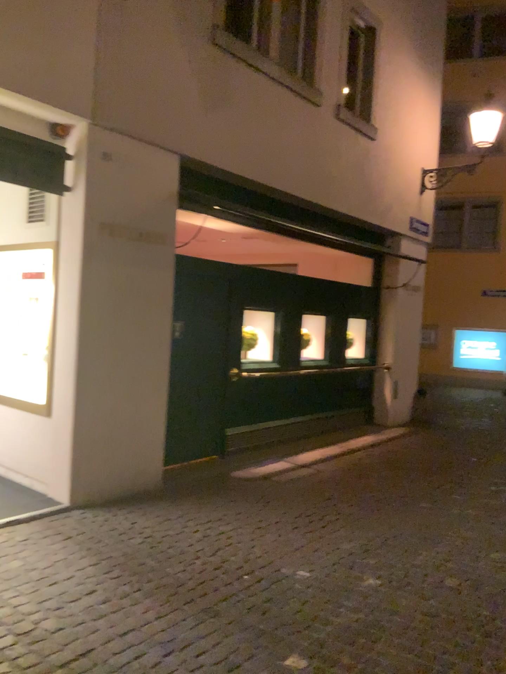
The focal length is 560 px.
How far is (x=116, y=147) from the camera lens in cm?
468

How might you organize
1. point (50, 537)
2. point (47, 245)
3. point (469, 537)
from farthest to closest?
point (47, 245) → point (469, 537) → point (50, 537)

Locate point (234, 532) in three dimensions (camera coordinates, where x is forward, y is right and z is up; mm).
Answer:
(4254, -131, -1526)

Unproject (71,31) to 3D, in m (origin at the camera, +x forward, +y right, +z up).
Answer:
(4.24, -1.36, 2.24)

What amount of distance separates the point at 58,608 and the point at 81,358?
6.61ft

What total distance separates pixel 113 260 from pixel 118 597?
2.63 metres

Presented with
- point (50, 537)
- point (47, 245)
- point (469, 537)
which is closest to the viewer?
point (50, 537)

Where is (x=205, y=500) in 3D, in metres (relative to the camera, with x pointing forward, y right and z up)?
(4.90, -0.40, -1.48)

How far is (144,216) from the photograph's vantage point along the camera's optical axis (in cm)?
497

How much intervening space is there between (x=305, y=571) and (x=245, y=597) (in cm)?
53

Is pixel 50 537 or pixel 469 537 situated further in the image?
pixel 469 537

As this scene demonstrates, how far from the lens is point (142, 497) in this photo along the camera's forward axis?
191 inches

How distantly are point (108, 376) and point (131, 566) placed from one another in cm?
167

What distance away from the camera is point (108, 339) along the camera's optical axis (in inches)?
186

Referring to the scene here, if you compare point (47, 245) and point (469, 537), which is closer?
point (469, 537)

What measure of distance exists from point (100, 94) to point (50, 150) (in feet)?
2.00

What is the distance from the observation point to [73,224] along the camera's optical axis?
180 inches

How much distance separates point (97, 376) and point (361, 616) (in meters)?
2.73

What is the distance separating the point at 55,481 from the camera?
4.58m

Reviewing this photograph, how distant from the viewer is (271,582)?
3.50 m

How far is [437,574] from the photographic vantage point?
3658 mm

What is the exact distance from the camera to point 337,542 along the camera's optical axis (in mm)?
4145
